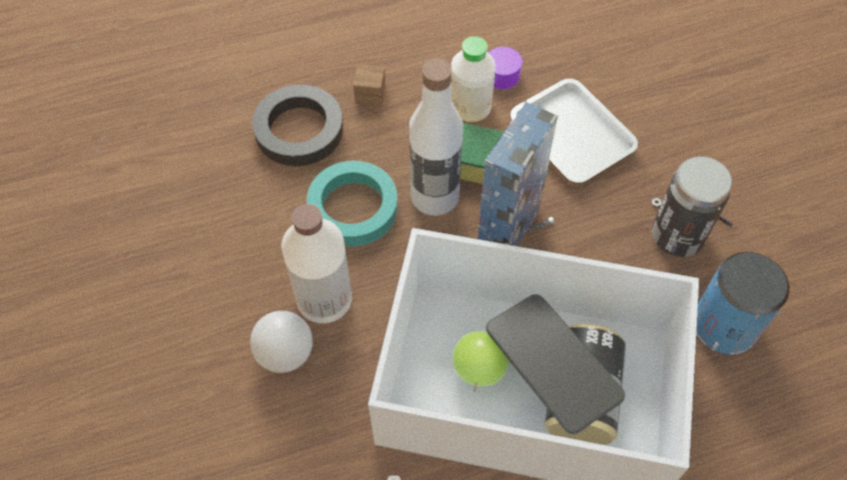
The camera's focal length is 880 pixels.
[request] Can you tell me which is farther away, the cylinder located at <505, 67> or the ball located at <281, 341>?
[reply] the cylinder
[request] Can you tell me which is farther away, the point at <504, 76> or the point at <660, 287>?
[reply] the point at <504, 76>
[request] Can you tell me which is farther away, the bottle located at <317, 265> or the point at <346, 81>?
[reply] the point at <346, 81>
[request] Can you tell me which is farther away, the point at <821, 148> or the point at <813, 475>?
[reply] the point at <821, 148>
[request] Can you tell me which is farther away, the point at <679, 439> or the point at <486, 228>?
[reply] the point at <486, 228>
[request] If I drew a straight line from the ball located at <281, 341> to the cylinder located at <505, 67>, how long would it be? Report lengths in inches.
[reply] 19 inches
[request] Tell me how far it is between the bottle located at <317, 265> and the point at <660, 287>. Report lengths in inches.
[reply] 14 inches
